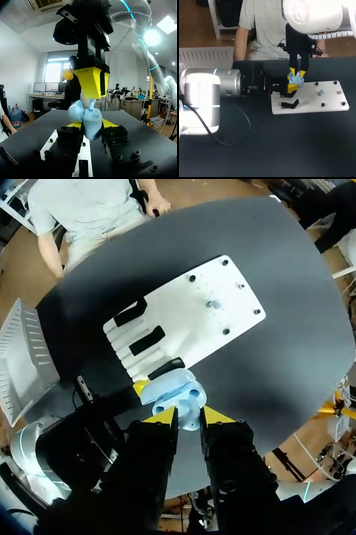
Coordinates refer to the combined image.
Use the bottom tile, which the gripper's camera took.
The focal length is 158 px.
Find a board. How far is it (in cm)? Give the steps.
Location: (203, 326)
Edges: (162, 286), (205, 357)
Apparent size = sqrt((205 - 162)^2 + (357 - 286)^2) = 83 px
Actual size ≈ 15.9 cm
Depth = focal length * actual size / apparent size = 158 * 15.9 / 83 = 30.3 cm
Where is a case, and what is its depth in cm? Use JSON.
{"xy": [176, 390], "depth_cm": 12.5}
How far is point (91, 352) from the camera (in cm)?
27.6
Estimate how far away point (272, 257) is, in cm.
30.5
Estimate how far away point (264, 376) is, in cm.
31.5
